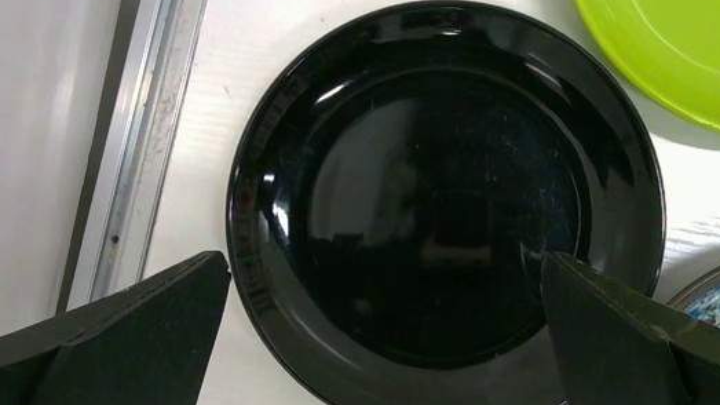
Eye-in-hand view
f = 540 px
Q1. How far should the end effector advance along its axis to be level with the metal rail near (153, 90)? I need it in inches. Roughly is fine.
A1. about 5in

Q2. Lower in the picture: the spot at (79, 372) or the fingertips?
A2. the spot at (79, 372)

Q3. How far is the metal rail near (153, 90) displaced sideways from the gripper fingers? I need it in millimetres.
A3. left by 112mm

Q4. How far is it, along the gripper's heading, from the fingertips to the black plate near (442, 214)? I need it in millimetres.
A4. about 37mm

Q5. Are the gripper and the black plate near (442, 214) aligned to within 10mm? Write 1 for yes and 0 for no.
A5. 0

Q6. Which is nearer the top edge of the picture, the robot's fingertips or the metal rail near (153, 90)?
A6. the metal rail near (153, 90)

